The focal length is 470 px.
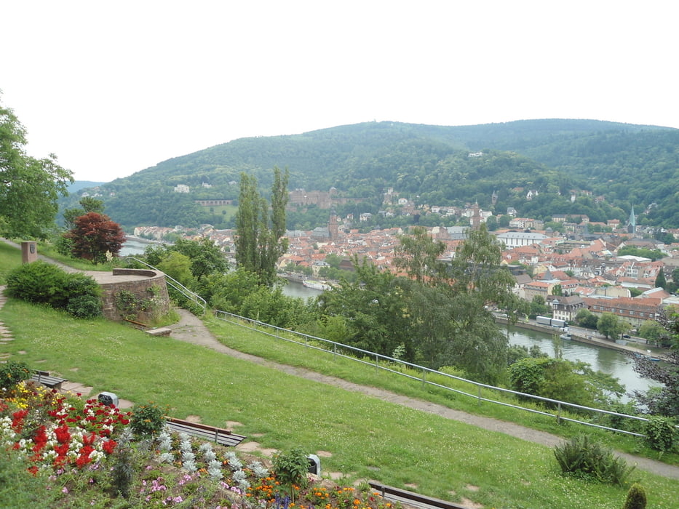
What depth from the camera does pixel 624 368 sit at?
37.8 metres

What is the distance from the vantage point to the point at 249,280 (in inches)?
766

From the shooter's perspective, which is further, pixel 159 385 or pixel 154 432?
pixel 159 385

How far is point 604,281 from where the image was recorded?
74.9m

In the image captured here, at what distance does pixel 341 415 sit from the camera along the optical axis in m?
6.80

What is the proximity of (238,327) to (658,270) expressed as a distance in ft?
259

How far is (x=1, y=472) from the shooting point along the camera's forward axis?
329 cm

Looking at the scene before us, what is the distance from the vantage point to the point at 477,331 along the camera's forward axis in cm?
1556

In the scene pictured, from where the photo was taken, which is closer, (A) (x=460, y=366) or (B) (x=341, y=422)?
(B) (x=341, y=422)

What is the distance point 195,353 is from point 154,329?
232 centimetres

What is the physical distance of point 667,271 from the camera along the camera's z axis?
74.4m

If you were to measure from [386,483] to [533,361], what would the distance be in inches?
291

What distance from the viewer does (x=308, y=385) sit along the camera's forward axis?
8.45 m

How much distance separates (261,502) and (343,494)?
751 mm

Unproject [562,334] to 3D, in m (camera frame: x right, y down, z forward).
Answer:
(23.40, 8.45, 48.97)

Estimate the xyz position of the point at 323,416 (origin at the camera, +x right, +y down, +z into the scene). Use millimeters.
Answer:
(-229, 2321, 6680)

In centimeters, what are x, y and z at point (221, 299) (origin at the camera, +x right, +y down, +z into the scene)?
(-436, 168, 1722)

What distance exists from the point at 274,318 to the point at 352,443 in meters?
11.6

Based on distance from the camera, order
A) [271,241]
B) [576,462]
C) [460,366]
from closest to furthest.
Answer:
[576,462]
[460,366]
[271,241]

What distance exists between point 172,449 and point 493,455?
3843 mm

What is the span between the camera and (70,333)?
962 centimetres

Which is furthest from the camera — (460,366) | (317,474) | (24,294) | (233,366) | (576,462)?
(460,366)

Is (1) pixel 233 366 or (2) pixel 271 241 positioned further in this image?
(2) pixel 271 241
